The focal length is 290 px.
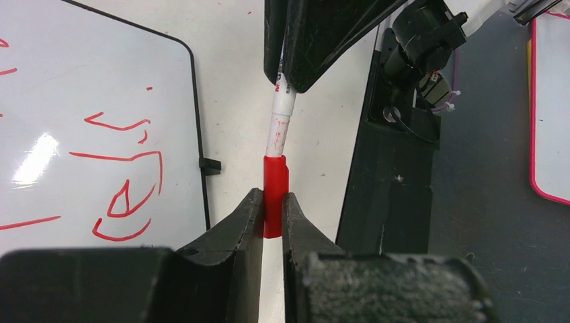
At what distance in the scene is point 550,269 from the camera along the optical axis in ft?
1.42

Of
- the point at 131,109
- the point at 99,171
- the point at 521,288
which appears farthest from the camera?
the point at 521,288

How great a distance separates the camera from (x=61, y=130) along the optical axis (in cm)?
28.5

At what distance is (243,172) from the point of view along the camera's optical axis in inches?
16.12

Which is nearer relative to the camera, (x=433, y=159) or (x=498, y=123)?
(x=433, y=159)

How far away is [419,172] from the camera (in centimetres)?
45.2

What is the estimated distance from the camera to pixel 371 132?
0.46 metres

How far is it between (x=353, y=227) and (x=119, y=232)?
0.947 ft

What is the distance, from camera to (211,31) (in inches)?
18.68

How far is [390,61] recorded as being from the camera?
46.6 cm

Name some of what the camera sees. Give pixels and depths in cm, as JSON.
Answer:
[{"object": "red cap", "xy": [275, 182], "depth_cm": 14.0}, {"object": "pink-edged board", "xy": [551, 101], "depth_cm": 52.8}]

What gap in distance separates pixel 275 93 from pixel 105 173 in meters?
0.25

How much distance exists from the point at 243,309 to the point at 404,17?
0.43m

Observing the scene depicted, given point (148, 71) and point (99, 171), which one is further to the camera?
point (148, 71)

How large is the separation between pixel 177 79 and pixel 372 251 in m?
0.36

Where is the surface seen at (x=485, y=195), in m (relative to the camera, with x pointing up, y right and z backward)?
(-0.048, 0.322, -0.458)

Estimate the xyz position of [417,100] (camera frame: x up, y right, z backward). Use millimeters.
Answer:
(111, 230, -496)

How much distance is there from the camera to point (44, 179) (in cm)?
26.3
